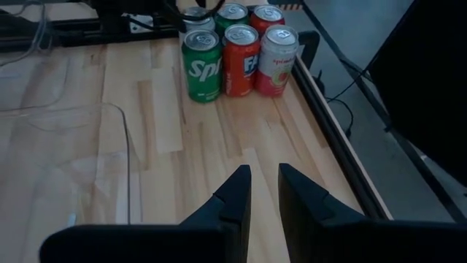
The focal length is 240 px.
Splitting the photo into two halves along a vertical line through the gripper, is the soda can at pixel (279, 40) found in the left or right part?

Right

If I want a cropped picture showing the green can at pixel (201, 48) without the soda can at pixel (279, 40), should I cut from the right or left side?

Right

